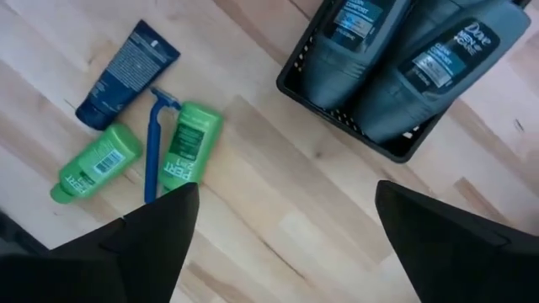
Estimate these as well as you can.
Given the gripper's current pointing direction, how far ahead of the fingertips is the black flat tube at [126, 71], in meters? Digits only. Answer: 0.152
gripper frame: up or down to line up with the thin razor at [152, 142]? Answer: down
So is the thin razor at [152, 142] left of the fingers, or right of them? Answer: left
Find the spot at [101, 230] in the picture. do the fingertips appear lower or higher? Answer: higher
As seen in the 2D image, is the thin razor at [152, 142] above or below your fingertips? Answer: above
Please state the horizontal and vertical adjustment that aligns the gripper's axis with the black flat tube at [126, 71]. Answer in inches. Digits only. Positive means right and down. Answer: [-5.3, -1.4]
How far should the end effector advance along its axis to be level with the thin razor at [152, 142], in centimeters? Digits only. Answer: 13.8
